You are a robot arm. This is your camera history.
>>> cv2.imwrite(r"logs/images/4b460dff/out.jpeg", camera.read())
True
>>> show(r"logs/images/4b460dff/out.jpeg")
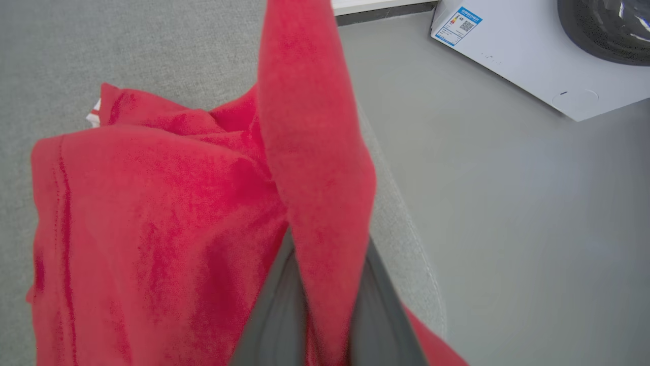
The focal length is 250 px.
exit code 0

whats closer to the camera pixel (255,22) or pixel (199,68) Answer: pixel (199,68)
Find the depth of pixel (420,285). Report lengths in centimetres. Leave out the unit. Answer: 20.3
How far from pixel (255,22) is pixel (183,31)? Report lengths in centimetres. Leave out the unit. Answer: 6.2
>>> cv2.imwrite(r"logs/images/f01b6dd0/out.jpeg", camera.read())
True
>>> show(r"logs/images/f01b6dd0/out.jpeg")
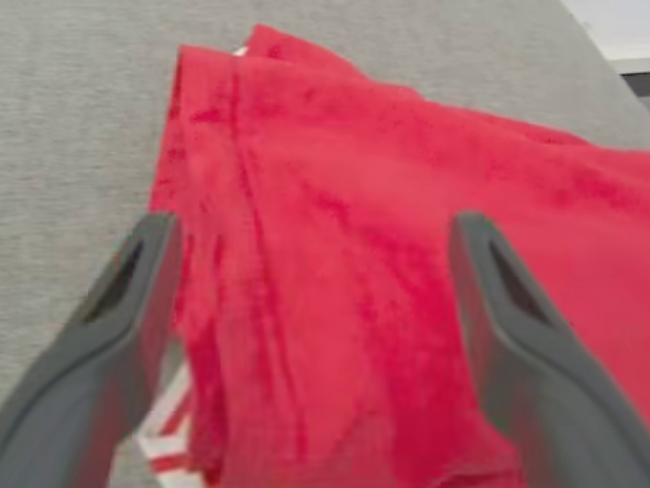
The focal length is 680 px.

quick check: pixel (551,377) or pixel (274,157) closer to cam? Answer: pixel (551,377)
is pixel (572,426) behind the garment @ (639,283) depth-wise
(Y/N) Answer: N
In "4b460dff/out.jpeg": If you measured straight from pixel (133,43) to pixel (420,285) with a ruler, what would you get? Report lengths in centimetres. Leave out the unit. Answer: 29.6
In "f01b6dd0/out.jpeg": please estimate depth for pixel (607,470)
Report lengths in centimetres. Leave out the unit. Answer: 7.0
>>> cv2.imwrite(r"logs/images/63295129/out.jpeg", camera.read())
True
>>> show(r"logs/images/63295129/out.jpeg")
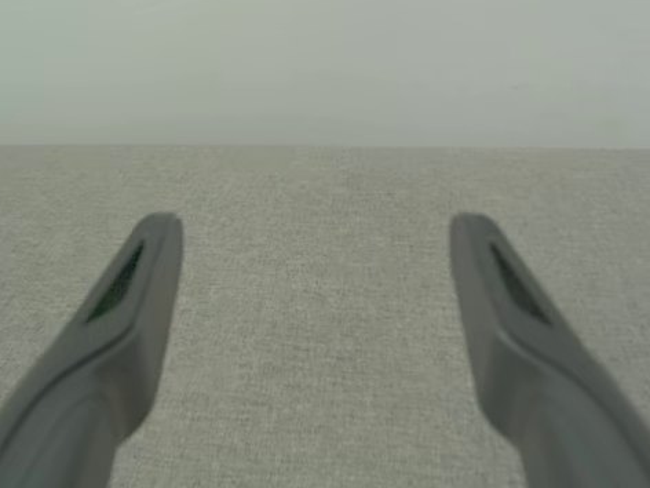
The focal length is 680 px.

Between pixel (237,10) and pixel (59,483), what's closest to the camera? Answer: pixel (59,483)
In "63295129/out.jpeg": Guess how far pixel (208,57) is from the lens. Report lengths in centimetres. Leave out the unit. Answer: 64.1
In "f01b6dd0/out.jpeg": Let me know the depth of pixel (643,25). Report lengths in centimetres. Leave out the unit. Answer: 75.8
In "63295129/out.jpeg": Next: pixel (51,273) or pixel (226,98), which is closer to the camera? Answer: pixel (51,273)
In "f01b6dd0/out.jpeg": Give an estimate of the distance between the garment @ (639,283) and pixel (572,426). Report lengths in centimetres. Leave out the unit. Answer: 13.2
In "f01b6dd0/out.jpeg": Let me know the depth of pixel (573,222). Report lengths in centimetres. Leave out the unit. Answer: 20.4
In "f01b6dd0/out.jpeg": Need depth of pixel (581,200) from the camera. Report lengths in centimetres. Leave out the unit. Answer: 21.3
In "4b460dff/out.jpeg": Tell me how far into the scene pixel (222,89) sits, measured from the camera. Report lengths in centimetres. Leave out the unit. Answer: 19.4
